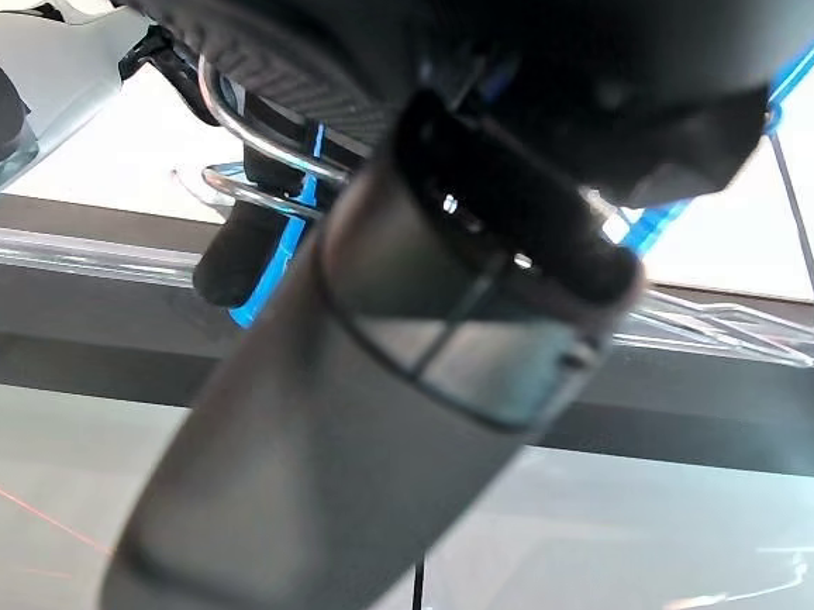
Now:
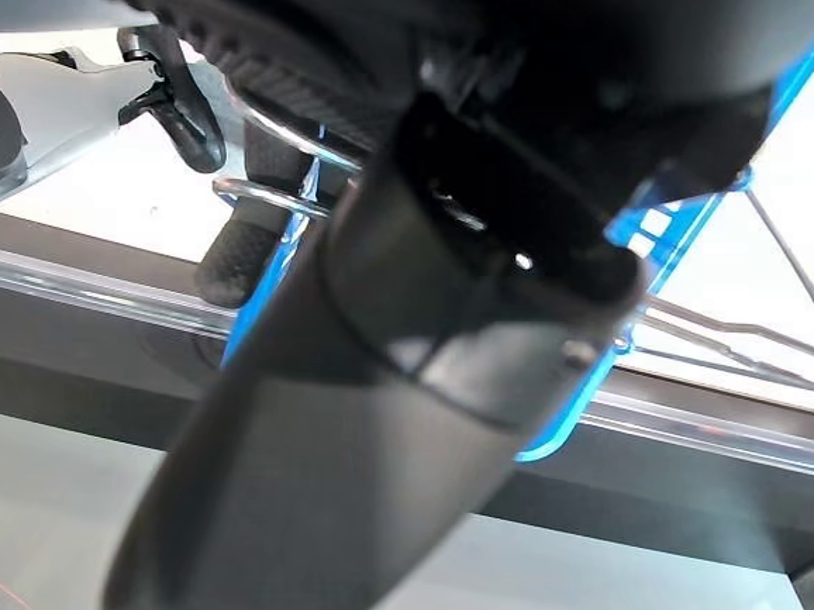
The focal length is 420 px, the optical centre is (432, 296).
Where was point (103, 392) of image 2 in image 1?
[157, 361]
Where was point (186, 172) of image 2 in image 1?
[198, 127]
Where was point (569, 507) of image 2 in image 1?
[629, 432]
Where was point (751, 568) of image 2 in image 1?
out of view
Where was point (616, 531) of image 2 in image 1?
[678, 452]
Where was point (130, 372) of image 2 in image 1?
[179, 340]
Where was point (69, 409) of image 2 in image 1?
[128, 381]
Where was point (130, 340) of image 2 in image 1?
[173, 308]
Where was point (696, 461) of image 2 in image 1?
[765, 375]
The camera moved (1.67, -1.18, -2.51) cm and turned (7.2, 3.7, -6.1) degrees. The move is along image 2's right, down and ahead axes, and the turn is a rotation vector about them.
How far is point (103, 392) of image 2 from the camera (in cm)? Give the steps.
Match in image 1: (157, 361)
Lens distortion: small
With the camera's turn undone = (157, 361) rotated by (-7.2, -3.7, 6.1) degrees = (100, 387)
Disparity in y = 387 − 392 = -5 px, too small to triangulate
Depth ≈ 57.0 cm
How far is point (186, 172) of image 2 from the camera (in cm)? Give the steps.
Match in image 1: (198, 127)
Lens distortion: small
With the camera's turn undone = (198, 127) rotated by (-7.2, -3.7, 6.1) degrees = (190, 156)
Disparity in y = 156 − 172 = -16 px
Pixels from centre = 156 − 296 = -140 px
Depth = (focal length × move down − pixels from centre × move ahead) ÷ disparity = (420 × (-1.18) − (-140) × (-2.51)) ÷ (-16) = (-495.6 − 351.4) ÷ (-16) = -847 ÷ (-16) = 52.9 cm
